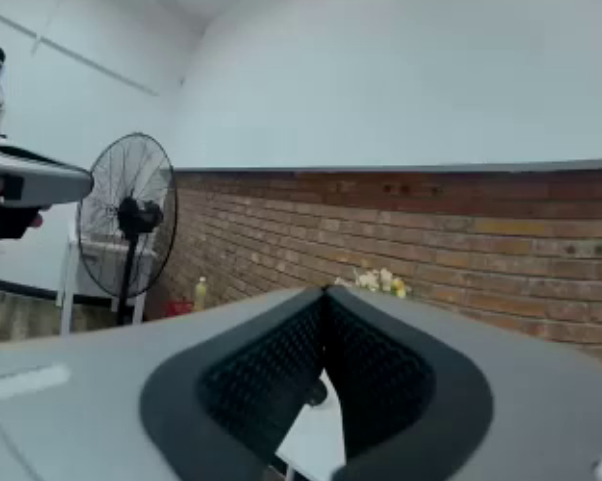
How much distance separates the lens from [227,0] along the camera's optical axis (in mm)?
2205

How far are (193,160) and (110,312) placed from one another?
5.622 ft

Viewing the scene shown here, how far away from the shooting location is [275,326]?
9.5cm

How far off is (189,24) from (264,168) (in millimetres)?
2547

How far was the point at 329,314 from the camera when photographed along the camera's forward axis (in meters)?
0.114

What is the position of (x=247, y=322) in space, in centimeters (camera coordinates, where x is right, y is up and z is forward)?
(-1.7, -2.6, 9.5)

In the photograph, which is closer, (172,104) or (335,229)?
(335,229)

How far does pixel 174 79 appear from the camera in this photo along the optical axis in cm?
270.4

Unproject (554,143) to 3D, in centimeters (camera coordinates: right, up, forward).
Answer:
(67.8, 21.3, 58.1)

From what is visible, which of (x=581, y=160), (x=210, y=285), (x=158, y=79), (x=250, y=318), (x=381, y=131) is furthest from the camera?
(x=158, y=79)

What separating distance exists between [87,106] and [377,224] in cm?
277.5

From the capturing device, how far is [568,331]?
65.8cm

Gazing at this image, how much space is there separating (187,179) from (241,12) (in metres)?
1.631

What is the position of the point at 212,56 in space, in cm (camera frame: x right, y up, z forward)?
(-89.0, 167.4, 233.4)

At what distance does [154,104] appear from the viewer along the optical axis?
8.702 ft

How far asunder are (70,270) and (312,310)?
8.375 feet

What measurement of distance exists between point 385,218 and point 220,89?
172.1 centimetres

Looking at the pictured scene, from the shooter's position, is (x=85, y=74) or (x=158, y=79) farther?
(x=158, y=79)

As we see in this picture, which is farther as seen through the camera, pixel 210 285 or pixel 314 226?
pixel 210 285

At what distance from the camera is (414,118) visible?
89.4 centimetres

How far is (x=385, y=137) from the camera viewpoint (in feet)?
3.194

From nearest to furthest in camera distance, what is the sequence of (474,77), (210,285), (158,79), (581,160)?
(581,160) → (474,77) → (210,285) → (158,79)

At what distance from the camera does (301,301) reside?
111 millimetres
